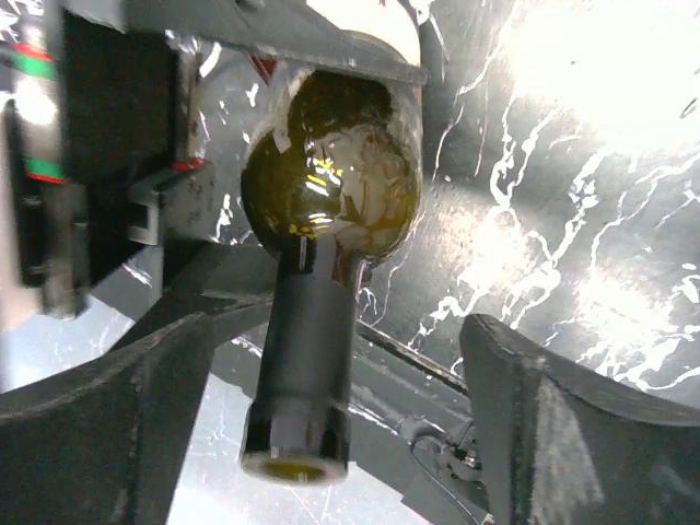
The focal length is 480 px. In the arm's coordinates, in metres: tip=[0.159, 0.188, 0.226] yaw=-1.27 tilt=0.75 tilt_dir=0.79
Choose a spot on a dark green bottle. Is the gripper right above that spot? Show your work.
Dark green bottle: pixel (331, 174)
Spot straight below the gripper: (337, 323)
Offset right in the image ~ -0.012 m
Offset up in the image ~ 0.046 m
Image right, in the arm's axes = (cos(yaw), sin(yaw)) = (cos(-1.27), sin(-1.27)) = (0.296, -0.955)
Image up, in the arm's axes = (-sin(yaw), cos(yaw)) = (0.955, 0.296)
Move = offset right * image right + offset up * image up = -0.012 * (0.296, -0.955) + 0.046 * (0.955, 0.296) = (0.040, 0.025) m
Goal = tip + move = (0.159, 0.188) + (0.040, 0.025) = (0.199, 0.213) m
Length of the move = sqrt(0.040**2 + 0.025**2) = 0.047 m
Lined up (within 0.02 m)? 0.047 >= 0.02, so no
